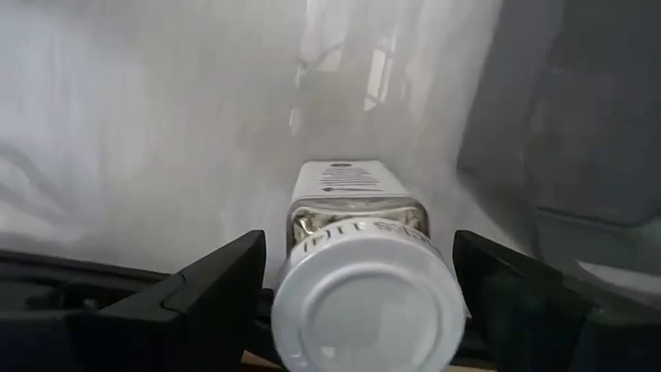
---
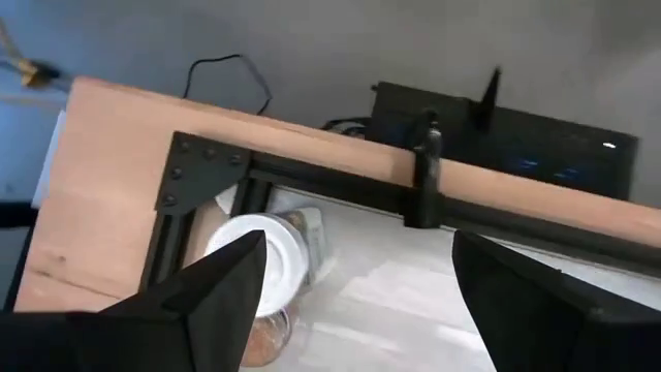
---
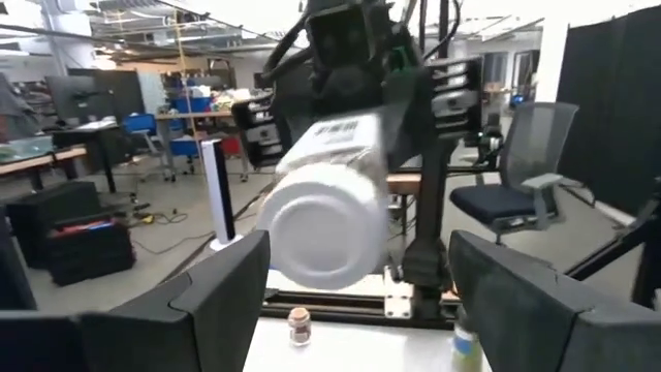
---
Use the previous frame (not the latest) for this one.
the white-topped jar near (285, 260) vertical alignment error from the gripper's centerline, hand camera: Down by 0.9 in.
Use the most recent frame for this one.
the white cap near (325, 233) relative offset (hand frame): Left by 0.5 in, up by 0.2 in, forward by 0.0 in.
